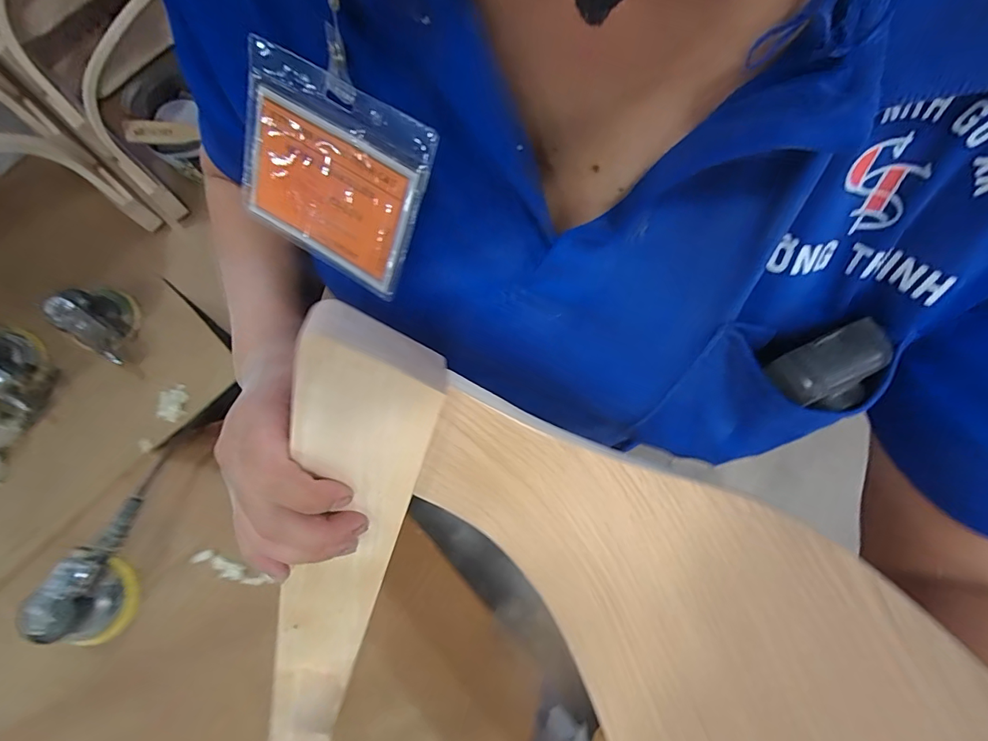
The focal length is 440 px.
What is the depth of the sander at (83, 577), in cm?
61.3
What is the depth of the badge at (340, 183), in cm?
21.4
